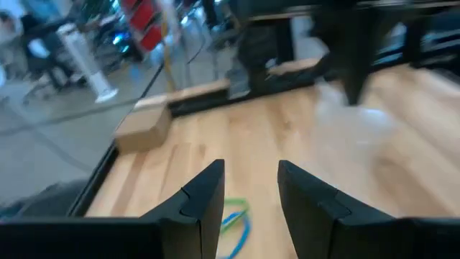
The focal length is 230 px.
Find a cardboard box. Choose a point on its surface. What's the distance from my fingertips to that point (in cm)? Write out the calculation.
Where the fingertips would meet: pixel (253, 172), depth ≈ 11.0 cm
Cardboard box: pixel (141, 132), depth ≈ 50.8 cm
Ahead = object depth - fingertip depth = 50.8 - 11.0 = 39.8 cm
Right of the fingertips ≈ -20.8 cm
Down from the fingertips ≈ -1.7 cm
Distance = √(ahead² + right² + down²) = √(39.8² + (-20.8)² + (-1.7)²) = 44.9 cm
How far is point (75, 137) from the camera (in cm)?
240.7
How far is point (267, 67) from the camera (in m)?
0.560
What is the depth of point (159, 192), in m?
0.413
